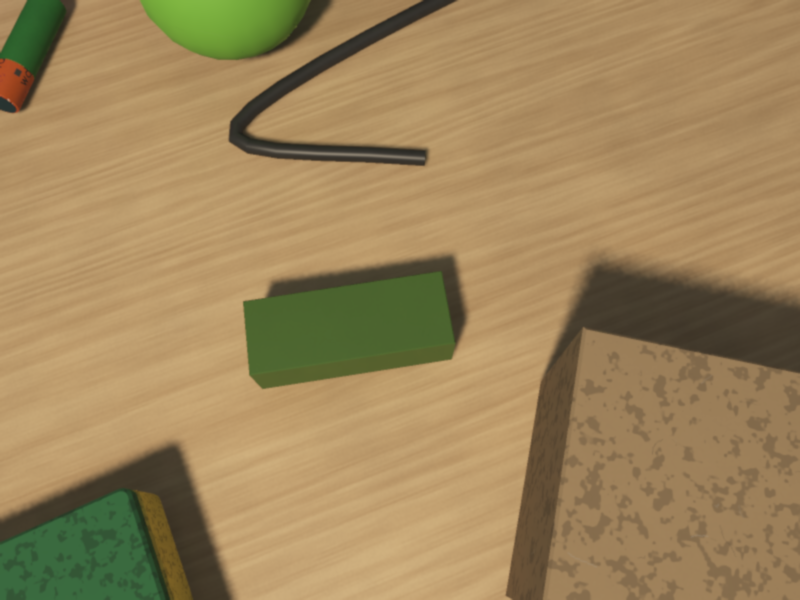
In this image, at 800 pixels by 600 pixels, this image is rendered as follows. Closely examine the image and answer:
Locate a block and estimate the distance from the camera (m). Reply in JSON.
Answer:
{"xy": [348, 330], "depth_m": 0.228}

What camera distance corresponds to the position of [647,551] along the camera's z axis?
16.3 centimetres

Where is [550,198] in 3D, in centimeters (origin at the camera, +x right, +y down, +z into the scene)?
(5.7, -3.8, 26.6)

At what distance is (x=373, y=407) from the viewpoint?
241 millimetres

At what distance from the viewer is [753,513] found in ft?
0.541

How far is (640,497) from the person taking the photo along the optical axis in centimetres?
16.7

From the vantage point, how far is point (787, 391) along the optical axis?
0.174 metres

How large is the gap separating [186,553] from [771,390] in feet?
0.586

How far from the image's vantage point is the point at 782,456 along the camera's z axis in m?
0.169

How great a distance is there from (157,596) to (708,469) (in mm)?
150

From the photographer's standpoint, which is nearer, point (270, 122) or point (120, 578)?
point (120, 578)

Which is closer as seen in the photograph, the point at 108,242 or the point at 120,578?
the point at 120,578

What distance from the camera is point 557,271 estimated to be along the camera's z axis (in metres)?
0.256

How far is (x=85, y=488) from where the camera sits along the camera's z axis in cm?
23.4

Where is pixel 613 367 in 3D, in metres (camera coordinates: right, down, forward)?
(0.054, 0.017, 0.177)

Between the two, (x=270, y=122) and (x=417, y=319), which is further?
(x=270, y=122)

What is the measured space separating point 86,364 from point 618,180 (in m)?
0.206

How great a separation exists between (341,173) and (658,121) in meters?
0.126
